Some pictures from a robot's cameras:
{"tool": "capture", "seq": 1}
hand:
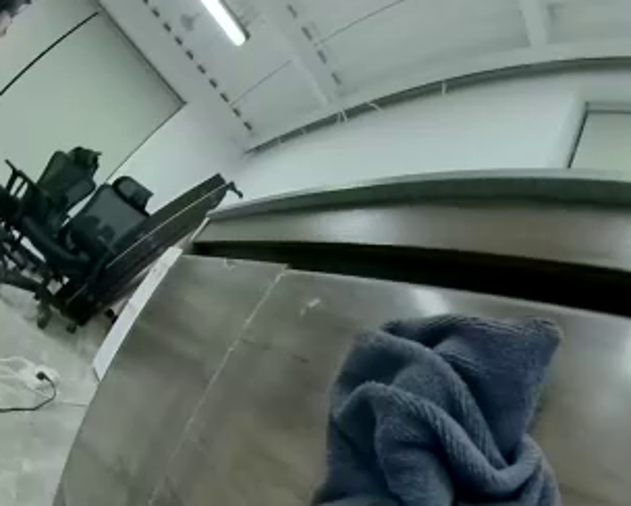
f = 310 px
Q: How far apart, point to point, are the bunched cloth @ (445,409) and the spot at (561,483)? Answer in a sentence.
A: The real-world distance between the bunched cloth @ (445,409) and the spot at (561,483) is approximately 5cm.
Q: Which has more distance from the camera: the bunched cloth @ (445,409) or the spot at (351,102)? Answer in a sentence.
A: Measured from the camera, the farther of the spot at (351,102) and the bunched cloth @ (445,409) is the spot at (351,102).
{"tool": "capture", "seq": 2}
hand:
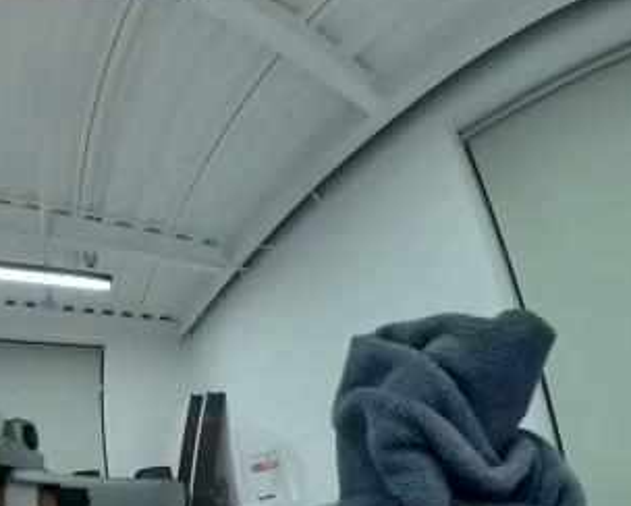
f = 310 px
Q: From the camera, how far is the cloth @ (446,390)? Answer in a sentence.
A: The camera is separated from the cloth @ (446,390) by 9cm.
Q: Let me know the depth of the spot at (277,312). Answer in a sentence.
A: The spot at (277,312) is at a depth of 218cm.
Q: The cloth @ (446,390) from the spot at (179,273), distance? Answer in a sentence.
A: The real-world distance between the cloth @ (446,390) and the spot at (179,273) is approximately 322cm.
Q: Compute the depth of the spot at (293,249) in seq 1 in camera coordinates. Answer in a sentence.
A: Seen from the camera, the spot at (293,249) in seq 1 lies at a depth of 32cm.
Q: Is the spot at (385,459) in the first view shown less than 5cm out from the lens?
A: No
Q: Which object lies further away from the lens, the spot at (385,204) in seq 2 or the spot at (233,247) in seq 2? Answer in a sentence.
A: Comparing the spot at (385,204) in seq 2 with the spot at (233,247) in seq 2, the object at greater depth is the spot at (233,247) in seq 2.
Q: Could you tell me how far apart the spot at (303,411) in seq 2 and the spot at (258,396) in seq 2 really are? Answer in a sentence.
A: Between the spot at (303,411) in seq 2 and the spot at (258,396) in seq 2, the distance is 60cm.
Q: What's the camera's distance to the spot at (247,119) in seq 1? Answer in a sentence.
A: Seen from the camera, the spot at (247,119) in seq 1 lies at a depth of 407cm.
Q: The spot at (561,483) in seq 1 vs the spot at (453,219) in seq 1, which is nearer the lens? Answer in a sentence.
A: Of the spot at (561,483) in seq 1 and the spot at (453,219) in seq 1, the one in front from the camera's view is the spot at (561,483) in seq 1.
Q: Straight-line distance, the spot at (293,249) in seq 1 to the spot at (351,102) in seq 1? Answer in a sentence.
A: Measured in 3D, the distance from the spot at (293,249) in seq 1 to the spot at (351,102) in seq 1 is 265cm.
